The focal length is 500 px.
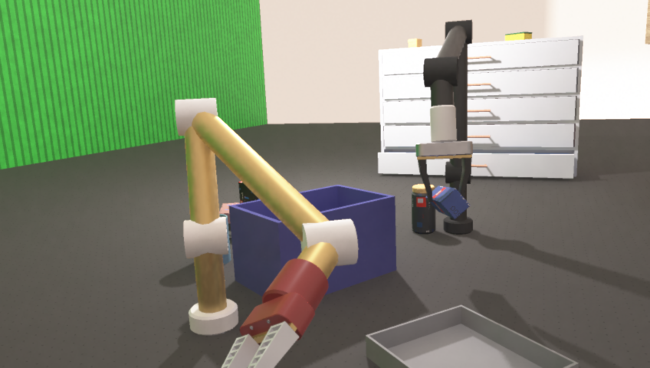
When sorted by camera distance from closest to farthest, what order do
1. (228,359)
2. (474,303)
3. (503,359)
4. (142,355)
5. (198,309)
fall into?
(228,359) < (503,359) < (142,355) < (198,309) < (474,303)

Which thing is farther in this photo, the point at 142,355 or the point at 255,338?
the point at 142,355

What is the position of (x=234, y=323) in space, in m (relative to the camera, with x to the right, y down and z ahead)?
(-0.160, 0.244, 0.883)

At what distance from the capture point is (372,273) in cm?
108.5

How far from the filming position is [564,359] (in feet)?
2.243

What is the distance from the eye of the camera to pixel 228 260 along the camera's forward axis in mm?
1231

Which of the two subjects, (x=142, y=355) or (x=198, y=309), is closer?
(x=142, y=355)

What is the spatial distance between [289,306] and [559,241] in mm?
944

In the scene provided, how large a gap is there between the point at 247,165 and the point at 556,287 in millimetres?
659

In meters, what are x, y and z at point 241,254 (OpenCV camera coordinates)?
(-0.178, 0.150, 1.068)

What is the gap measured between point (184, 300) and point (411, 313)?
1.489ft

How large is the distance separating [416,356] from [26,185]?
235.7 centimetres

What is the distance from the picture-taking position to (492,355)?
2.484ft

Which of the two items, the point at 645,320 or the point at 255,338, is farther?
the point at 645,320

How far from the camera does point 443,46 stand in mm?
1126

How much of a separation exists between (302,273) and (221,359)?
0.860 feet

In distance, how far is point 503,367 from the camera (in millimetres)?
724

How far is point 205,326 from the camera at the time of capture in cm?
85.8

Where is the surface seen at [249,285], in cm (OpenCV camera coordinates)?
(-15.9, 21.3, 105.7)

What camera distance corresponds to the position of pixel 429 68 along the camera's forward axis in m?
1.005

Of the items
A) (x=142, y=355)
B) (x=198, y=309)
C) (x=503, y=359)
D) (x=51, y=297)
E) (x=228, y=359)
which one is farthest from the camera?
(x=51, y=297)

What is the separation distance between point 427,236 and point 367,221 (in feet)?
1.204

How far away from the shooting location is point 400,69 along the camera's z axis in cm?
226.5
